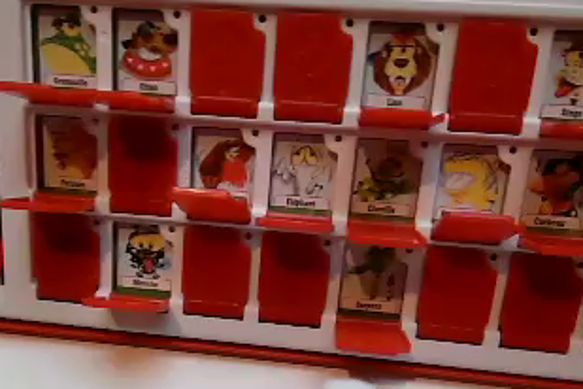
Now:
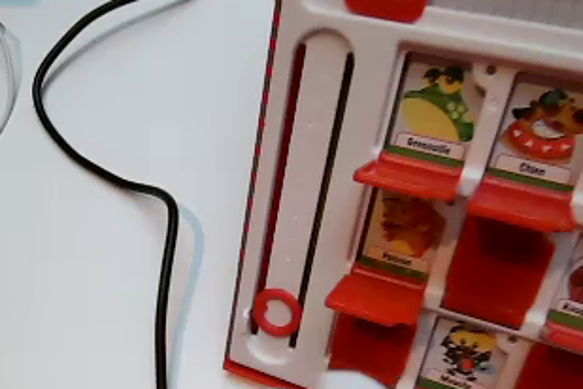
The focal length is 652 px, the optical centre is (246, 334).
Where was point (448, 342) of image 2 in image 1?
[130, 248]
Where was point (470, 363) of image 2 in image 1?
[151, 263]
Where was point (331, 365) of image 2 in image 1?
[38, 289]
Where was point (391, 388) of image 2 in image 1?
[93, 298]
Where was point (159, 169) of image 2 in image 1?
out of view
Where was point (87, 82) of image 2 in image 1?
out of view
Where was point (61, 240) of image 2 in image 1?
out of view
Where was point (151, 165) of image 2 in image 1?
out of view
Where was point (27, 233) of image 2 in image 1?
out of view
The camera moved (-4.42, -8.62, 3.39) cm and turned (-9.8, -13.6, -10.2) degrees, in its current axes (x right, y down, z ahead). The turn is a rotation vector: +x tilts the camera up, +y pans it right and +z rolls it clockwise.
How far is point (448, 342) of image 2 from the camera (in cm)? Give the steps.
Same point in image 1: (130, 248)
Lens distortion: small
Without the rotation = (130, 248) rotated by (9.8, 13.6, 10.2) degrees = (312, 126)
Disparity in y = 126 − 342 = -216 px
Pixels from centre = 126 − 334 = -208 px
Depth = (focal length × move down − pixels from centre × move ahead) / disparity = (652 × (-8.62) − (-208) × 3.39) / (-216) = (-5620.24 − (-705.12)) / (-216) = -4915.12 / (-216) = 22.8 cm
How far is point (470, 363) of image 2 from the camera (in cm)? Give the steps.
Same point in image 1: (151, 263)
Lens distortion: small
Without the rotation = (151, 263) rotated by (9.8, 13.6, 10.2) degrees = (330, 145)
Disparity in y = 145 − 363 = -218 px
Pixels from centre = 145 − 334 = -189 px
Depth = (focal length × move down − pixels from centre × move ahead) / disparity = (652 × (-8.62) − (-189) × 3.39) / (-218) = (-5620.24 − (-640.71)) / (-218) = -4979.53 / (-218) = 22.8 cm
